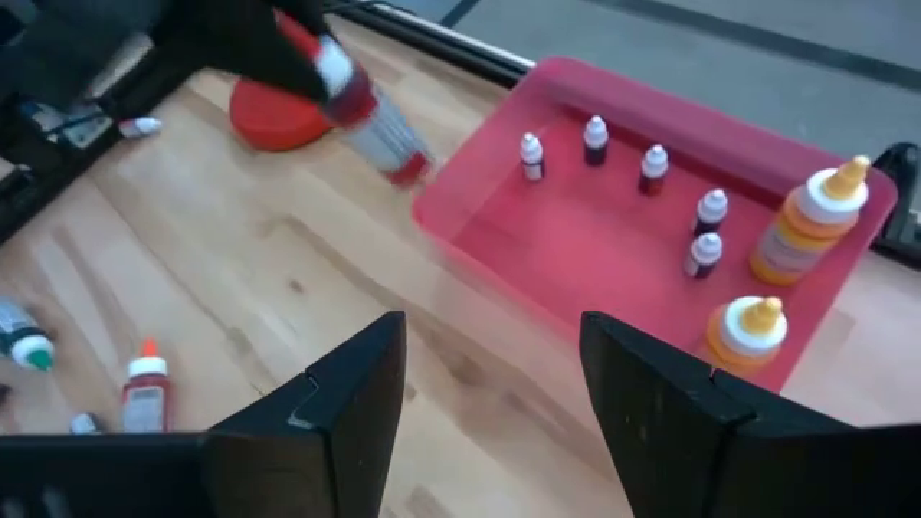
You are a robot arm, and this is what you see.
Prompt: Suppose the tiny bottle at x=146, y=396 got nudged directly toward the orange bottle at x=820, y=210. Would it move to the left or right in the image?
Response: right

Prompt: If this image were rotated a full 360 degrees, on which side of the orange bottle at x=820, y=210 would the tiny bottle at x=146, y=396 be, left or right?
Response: left

